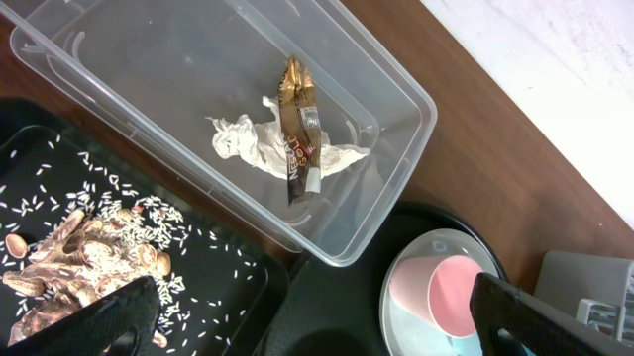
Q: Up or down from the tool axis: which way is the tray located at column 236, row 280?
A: down
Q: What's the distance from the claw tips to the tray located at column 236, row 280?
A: 9.4 inches
